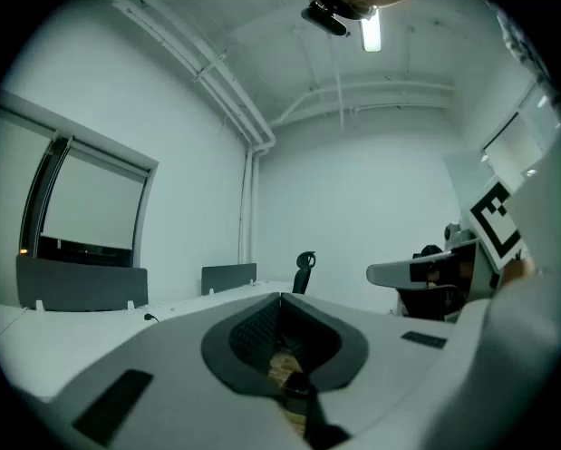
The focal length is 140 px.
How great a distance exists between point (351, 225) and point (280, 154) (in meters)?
1.61

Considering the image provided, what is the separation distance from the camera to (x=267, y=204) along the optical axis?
6.788 feet

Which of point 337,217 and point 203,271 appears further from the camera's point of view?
point 337,217

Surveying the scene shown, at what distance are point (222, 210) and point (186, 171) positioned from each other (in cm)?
55.4

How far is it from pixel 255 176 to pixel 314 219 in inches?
44.95

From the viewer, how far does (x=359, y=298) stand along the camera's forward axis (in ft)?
4.62

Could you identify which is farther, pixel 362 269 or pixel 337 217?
pixel 337 217

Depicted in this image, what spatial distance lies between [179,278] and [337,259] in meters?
1.67

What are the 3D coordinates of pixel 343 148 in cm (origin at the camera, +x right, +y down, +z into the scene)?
(96.1, -116.7, 182.5)

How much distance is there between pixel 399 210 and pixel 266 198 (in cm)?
185.0

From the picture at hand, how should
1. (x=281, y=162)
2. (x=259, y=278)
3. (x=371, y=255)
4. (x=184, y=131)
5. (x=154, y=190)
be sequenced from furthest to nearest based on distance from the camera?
(x=281, y=162), (x=259, y=278), (x=371, y=255), (x=184, y=131), (x=154, y=190)

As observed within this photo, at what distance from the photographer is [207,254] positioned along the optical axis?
120.8cm

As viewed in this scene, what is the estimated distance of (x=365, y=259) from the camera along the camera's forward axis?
1.48 metres

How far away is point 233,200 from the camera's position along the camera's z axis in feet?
5.40

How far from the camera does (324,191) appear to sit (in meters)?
1.81

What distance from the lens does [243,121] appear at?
4.981 feet

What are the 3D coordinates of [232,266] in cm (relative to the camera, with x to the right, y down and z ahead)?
(-49.5, 42.5, 133.2)

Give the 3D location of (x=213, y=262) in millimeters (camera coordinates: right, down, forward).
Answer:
(-675, 378, 1269)

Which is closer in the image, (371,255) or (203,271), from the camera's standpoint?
(203,271)

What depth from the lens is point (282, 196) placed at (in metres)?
2.02

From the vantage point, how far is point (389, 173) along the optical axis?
1516 millimetres

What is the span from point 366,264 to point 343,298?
51.1cm

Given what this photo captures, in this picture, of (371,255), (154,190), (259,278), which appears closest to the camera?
(154,190)
